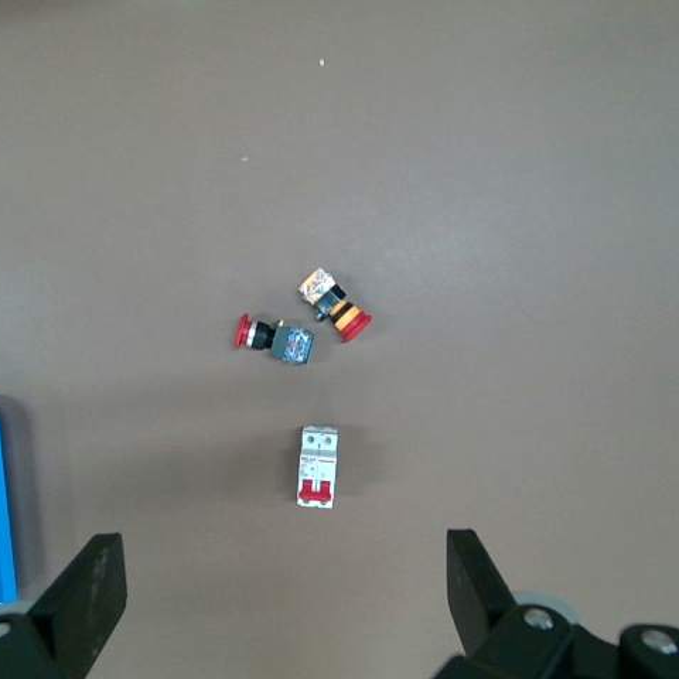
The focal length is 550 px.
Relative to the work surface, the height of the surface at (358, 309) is 1 inch.
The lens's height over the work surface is 23 inches.
